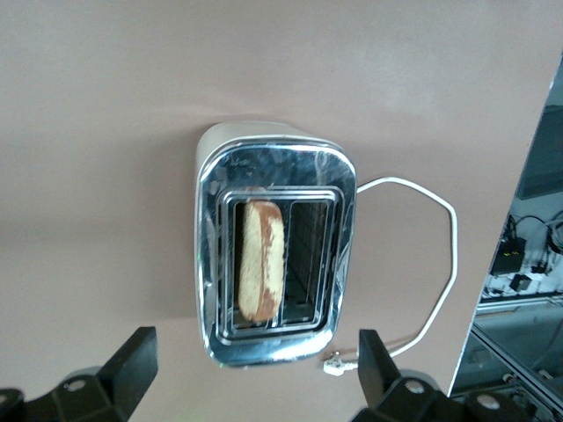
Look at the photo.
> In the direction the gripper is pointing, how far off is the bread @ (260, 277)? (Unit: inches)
4.2
